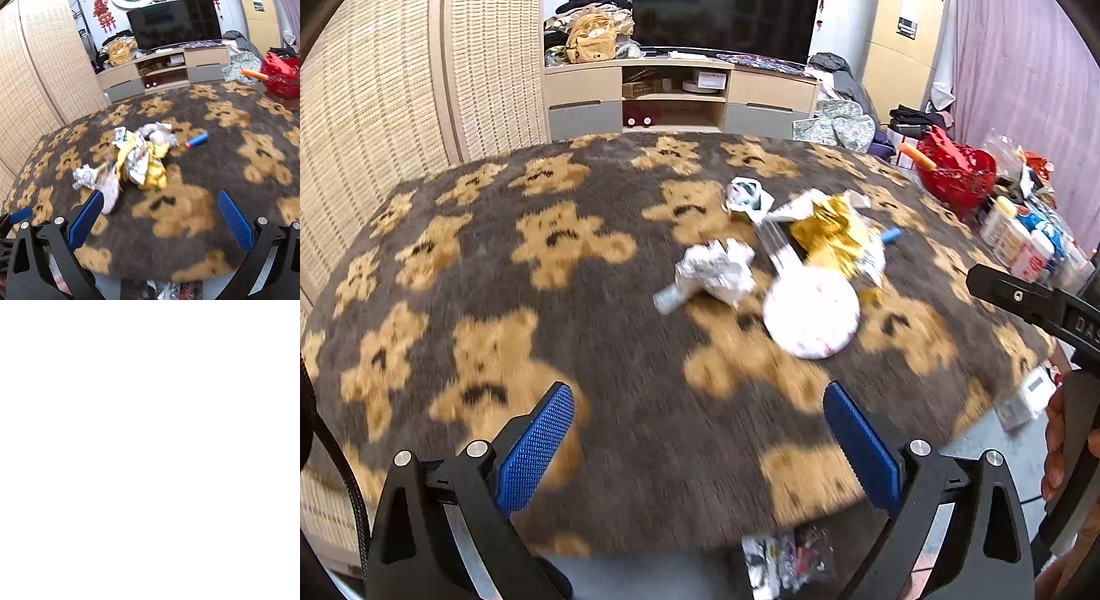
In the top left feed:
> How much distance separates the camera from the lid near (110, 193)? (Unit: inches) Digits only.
8.2
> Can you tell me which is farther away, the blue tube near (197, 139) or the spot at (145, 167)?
blue tube near (197, 139)
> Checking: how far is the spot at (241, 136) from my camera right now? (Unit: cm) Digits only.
23.6
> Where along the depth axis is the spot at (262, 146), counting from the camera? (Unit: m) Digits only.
0.200
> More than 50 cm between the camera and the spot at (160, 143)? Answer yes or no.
no
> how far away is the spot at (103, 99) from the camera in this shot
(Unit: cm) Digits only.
111.6
